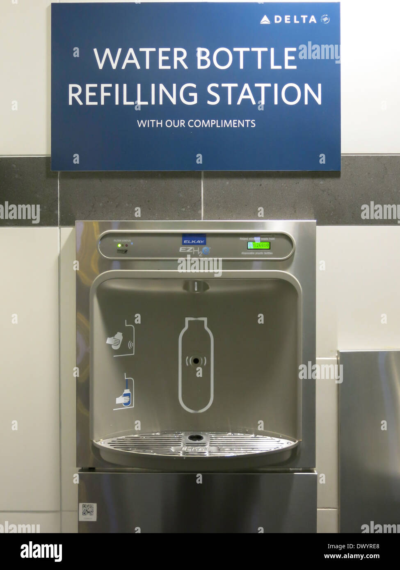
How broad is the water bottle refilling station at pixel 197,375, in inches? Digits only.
17.5
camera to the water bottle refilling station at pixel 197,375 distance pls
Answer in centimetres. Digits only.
115.0
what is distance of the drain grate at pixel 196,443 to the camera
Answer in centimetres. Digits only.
111.7
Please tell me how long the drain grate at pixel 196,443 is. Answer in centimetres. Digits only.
37.9
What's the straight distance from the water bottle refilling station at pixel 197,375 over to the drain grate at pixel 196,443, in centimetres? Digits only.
12.7
